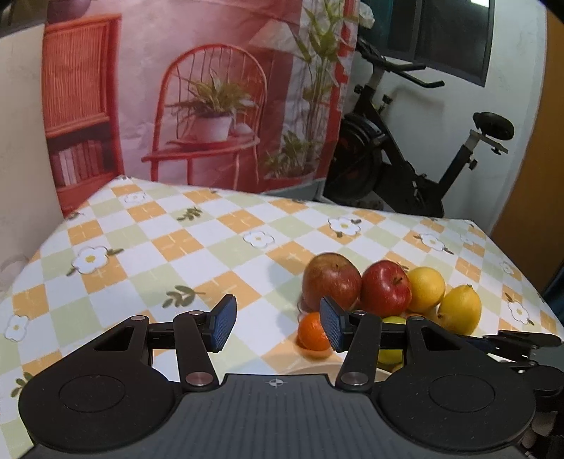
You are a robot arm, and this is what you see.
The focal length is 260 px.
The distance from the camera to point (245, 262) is 32 cm.
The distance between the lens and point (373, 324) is 10 cm.
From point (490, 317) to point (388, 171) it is 107 cm.
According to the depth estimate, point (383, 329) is 10 cm from the camera.
